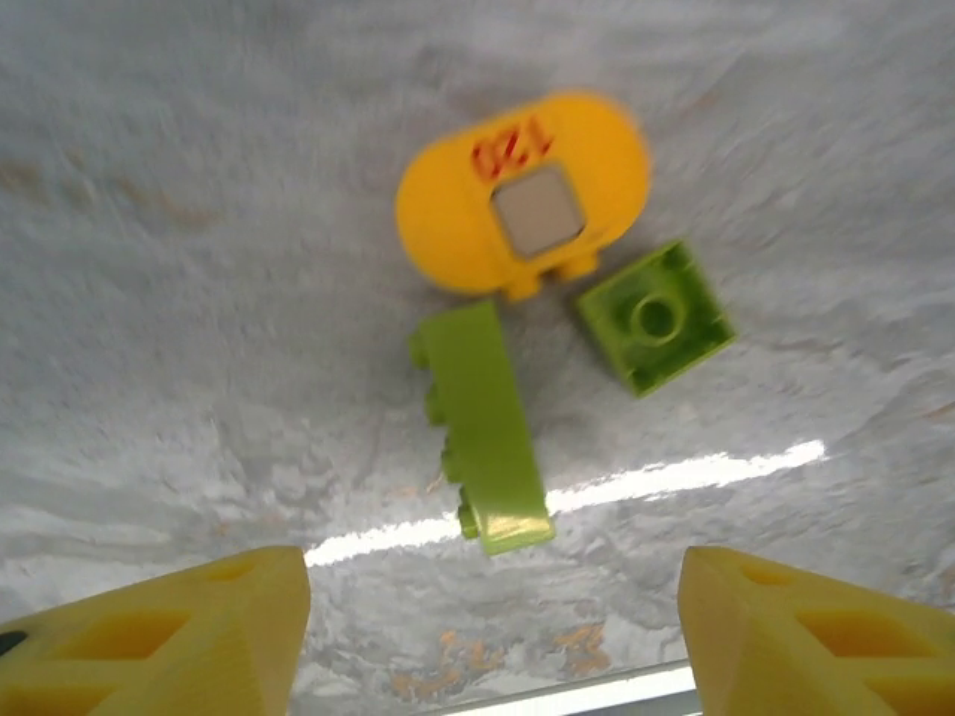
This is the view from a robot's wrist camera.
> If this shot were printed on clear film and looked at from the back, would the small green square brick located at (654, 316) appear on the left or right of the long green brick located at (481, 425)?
left
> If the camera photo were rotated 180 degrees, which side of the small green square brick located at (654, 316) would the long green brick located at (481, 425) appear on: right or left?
right
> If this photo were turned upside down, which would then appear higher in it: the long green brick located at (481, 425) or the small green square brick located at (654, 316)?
the long green brick
